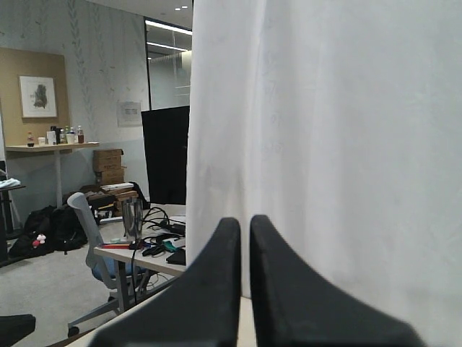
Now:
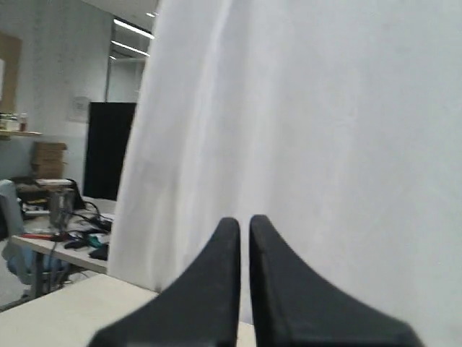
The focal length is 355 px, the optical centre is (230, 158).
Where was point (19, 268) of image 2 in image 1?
[103, 274]
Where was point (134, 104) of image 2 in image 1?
[185, 108]
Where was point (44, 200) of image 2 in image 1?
[112, 204]
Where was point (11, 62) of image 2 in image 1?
[59, 79]
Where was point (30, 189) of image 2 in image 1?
[98, 195]
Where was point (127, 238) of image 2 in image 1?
[201, 242]
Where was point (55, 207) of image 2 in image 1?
[128, 216]
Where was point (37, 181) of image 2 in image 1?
[102, 187]
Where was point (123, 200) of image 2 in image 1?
[191, 206]
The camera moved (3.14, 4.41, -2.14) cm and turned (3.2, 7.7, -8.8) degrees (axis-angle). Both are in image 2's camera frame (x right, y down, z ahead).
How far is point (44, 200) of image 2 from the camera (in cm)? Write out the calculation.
Same point in image 1: (112, 204)
Lens distortion: small
Without the rotation = (112, 204) rotated by (-3.2, -7.7, 8.8) degrees = (47, 204)
Disparity in y = 204 − 200 = 4 px, too small to triangulate
Estimated depth ≈ 357.7 cm
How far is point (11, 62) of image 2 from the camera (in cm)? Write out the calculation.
Same point in image 1: (59, 79)
Lens distortion: small
Without the rotation = (59, 79) rotated by (-3.2, -7.7, 8.8) degrees = (13, 64)
Disparity in x = 13 − 11 = 2 px, too small to triangulate
Estimated depth ≈ 413.9 cm
